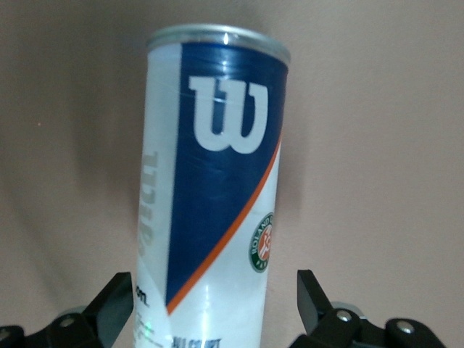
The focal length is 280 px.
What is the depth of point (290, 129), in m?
0.19
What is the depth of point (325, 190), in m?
0.19
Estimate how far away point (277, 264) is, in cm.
19.7
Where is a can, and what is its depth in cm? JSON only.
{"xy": [216, 79], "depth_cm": 10.9}
